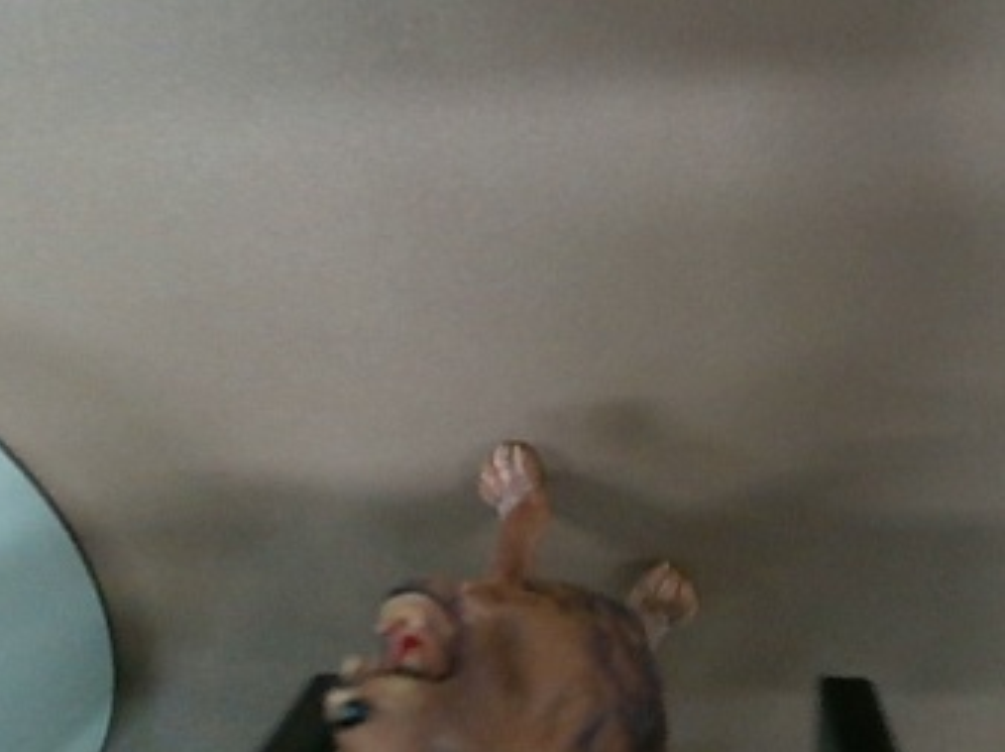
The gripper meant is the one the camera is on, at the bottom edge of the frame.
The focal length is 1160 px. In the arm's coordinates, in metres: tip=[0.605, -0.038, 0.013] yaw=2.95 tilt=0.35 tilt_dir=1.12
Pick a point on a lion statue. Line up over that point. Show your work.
Lion statue: pixel (512, 744)
Spot straight below the gripper: (609, 636)
Error right in the image: about 0.000 m
Error up in the image: about 0.040 m (measured in the arm's xy plane; from this camera angle, the point appears below the landing spot)
Image right, in the arm's axes = (cos(yaw), sin(yaw)) = (cos(2.95), sin(2.95)) = (-0.982, 0.190)
Image up, in the arm's axes = (-sin(yaw), cos(yaw)) = (-0.190, -0.982)
Move = error right * image right + error up * image up = 0.000 * (-0.982, 0.190) + 0.040 * (-0.190, -0.982) = (-0.008, -0.039) m
Goal = tip + move = (0.605, -0.038) + (-0.008, -0.039) = (0.597, -0.077) m
Length of the move = sqrt((-0.008)^2 + (-0.039)^2) = 0.040 m
Lined up before moving (within 0.02 m)? 0.040 >= 0.02, so no
